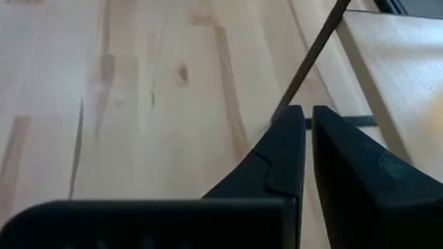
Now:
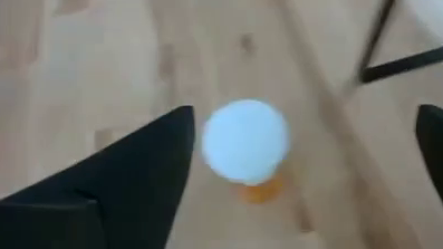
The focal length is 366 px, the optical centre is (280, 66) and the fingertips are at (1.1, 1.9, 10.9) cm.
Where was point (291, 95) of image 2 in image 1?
[211, 129]
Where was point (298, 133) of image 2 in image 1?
[208, 163]
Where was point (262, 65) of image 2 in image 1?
[192, 96]
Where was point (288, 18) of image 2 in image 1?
[223, 63]
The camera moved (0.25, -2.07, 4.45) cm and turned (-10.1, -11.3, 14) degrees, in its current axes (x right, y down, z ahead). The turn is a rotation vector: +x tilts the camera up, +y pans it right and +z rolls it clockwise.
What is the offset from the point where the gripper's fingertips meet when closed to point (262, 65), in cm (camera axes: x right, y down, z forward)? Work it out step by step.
In image 1: (192, 96)
Lens distortion: small
With the camera's turn undone = (192, 96) rotated by (10.1, 11.3, -14) degrees = (267, 43)
Shift in y = 43 - 65 = -22 px
Pixels from centre = 43 - 66 = -23 px
Depth = (focal length * move down - pixels from centre * move ahead) / shift = (366 * (-2.07) - (-23) * 4.45) / (-22) = (-757.62 - (-102.35)) / (-22) = -655.27 / (-22) = 29.8 cm
Right of the camera = (x - centre x) * depth / focal length = (262 - 280) * 29.8 / 366 = -1.5 cm
Down from the camera = (y - centre y) * depth / focal length = (65 - 66) * 29.8 / 366 = -0.1 cm
Offset = (right, down, depth) - fingertips = (-1.5, -0.1, 29.8) - (1.1, 1.9, 10.9) = (-2.6, -2.0, 18.9) cm
Between the fingers? no
